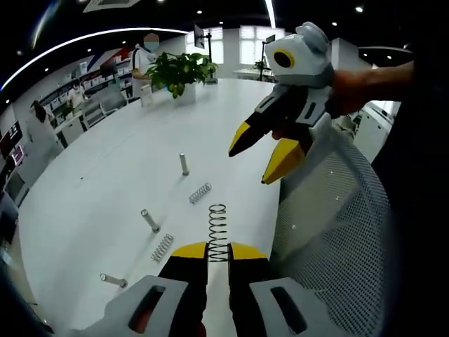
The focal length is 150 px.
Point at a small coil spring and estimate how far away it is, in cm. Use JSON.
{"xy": [206, 187], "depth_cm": 31.0}
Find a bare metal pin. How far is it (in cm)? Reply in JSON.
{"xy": [123, 281], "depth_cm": 15.9}
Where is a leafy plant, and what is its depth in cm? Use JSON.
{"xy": [172, 71], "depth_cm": 58.1}
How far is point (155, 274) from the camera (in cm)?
18.2
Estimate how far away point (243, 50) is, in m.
3.76
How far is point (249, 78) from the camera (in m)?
2.80
